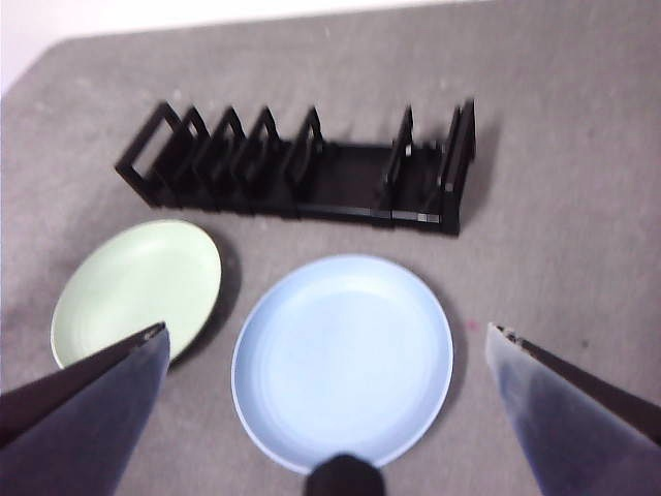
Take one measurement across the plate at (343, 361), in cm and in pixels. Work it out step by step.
True size ≈ 19.7 cm
Edge pixels: (232, 373), (451, 352)
Apparent size = √((451 - 232)² + (373 - 352)²) = 220 px
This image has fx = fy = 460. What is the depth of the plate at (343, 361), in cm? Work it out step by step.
Distance = focal length × true size / apparent size = 460 × 19.7 / 220 = 41.2 cm
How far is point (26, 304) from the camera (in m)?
0.573
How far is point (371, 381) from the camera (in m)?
0.413
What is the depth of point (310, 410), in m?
0.412
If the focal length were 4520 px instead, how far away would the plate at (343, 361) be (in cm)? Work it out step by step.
Distance = focal length × true size / apparent size = 4520 × 19.7 / 220 = 404.7 cm
